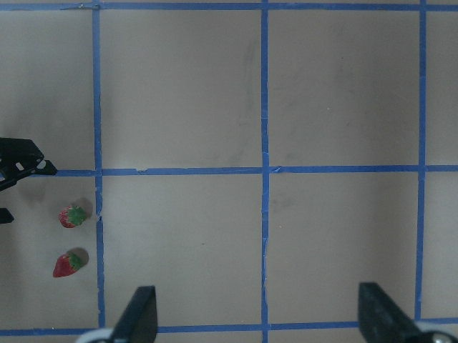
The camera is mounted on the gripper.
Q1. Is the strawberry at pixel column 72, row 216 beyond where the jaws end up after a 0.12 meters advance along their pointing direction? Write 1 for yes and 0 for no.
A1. 1

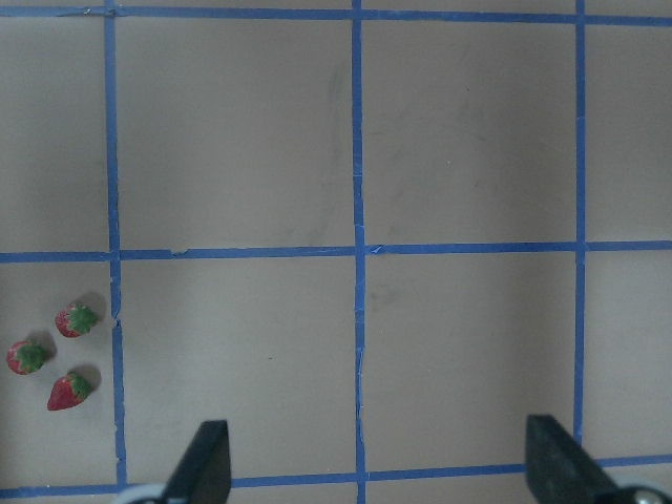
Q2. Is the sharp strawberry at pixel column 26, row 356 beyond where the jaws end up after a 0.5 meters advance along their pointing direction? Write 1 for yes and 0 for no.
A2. 0

